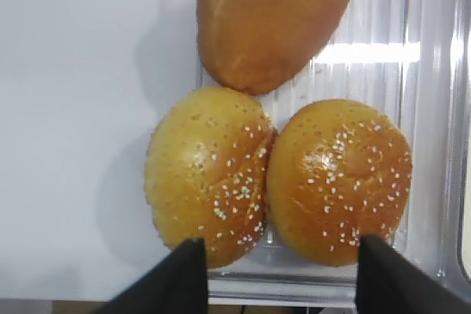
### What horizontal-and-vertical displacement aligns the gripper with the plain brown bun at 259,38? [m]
left: 0.008 metres; up: 0.062 metres

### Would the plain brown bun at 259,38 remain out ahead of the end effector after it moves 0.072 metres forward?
yes

